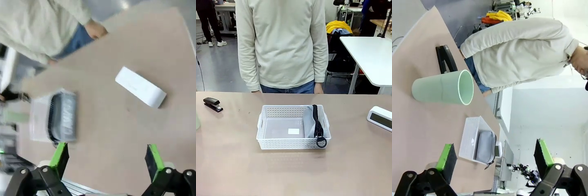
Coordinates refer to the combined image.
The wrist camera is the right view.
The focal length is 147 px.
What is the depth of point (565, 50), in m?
0.72
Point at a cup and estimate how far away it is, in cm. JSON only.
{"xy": [443, 87], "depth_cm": 33.3}
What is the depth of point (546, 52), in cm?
73.5
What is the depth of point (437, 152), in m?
0.49
